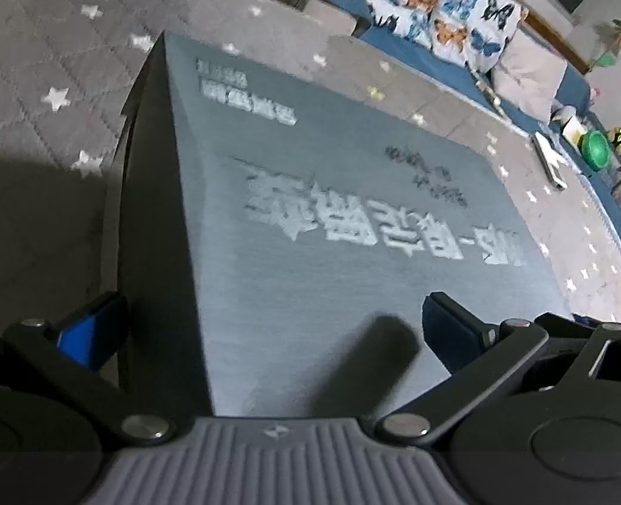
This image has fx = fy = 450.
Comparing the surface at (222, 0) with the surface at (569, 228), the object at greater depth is the surface at (569, 228).
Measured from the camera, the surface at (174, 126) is 15.1 centimeters away.
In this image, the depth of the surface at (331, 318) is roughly 13.7 centimeters.
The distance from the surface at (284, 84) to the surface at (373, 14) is 174.7 centimeters.
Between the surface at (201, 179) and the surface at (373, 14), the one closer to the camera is the surface at (201, 179).
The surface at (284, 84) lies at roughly 20.9 centimeters from the camera.
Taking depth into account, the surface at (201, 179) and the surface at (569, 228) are 75.3 centimeters apart.
